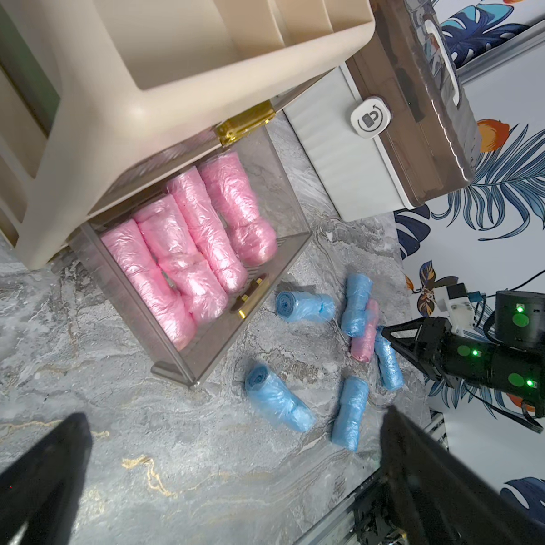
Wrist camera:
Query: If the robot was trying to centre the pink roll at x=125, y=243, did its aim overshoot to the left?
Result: No
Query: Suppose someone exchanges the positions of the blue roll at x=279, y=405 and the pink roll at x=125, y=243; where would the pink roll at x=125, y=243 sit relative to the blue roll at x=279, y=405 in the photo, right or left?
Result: Right
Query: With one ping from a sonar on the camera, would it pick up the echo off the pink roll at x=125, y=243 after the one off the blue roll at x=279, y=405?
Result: No
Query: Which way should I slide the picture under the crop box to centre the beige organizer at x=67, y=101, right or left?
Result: Right
